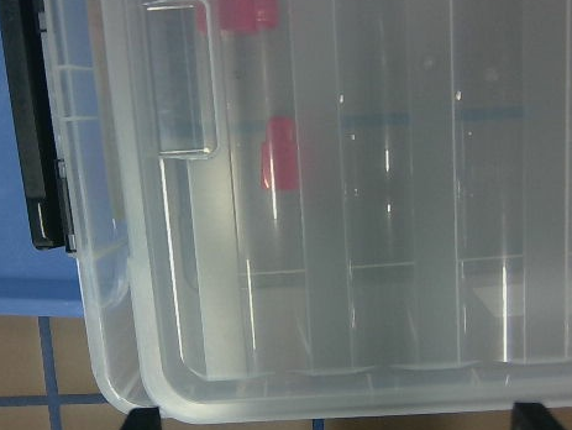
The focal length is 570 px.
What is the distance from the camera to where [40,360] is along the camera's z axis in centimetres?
51.9

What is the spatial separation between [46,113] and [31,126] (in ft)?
0.04

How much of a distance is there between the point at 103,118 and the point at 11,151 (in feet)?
0.61

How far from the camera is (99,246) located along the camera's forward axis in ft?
1.11

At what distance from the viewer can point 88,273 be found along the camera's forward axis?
332 mm

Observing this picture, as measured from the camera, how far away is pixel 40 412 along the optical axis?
0.53m

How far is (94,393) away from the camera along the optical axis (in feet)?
1.72

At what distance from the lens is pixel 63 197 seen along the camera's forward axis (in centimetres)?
32.9

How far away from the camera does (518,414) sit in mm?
140

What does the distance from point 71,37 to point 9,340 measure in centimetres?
31.9

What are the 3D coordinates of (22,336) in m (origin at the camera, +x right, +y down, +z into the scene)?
(-0.236, 0.109, 0.516)

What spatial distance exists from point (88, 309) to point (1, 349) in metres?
0.24

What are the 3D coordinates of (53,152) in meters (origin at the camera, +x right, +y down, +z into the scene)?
(-0.139, -0.037, 0.342)

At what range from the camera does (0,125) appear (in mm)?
483

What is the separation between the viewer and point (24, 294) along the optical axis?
1.604 ft

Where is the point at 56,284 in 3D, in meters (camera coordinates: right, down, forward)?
(-0.199, 0.061, 0.498)
